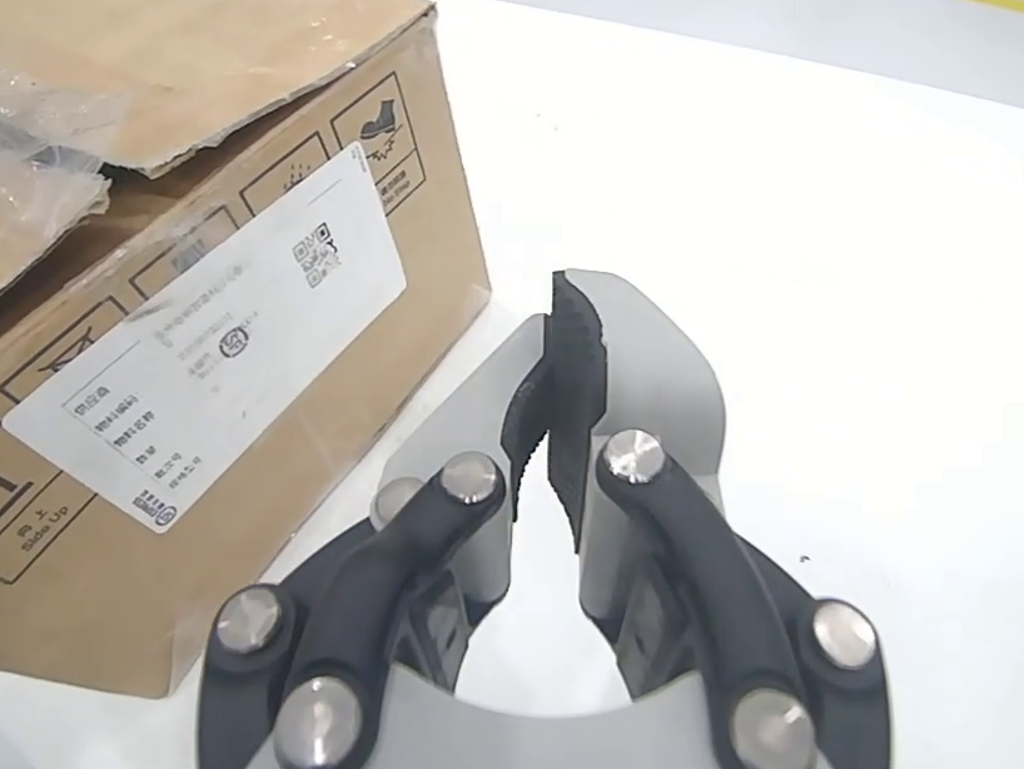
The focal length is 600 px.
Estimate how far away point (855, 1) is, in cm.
179.9
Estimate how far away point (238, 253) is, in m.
0.182
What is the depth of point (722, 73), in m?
0.462
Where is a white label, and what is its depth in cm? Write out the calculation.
Pixel: (207, 346)
Endpoints: (77, 480), (387, 224)
Span in the image = sqrt((387 - 77)^2 + (480 - 224)^2) = 402 px
Physical span: about 12.7 cm
Depth = focal length * physical span / span in the image = 600 * 12.7 / 402 = 19.0 cm
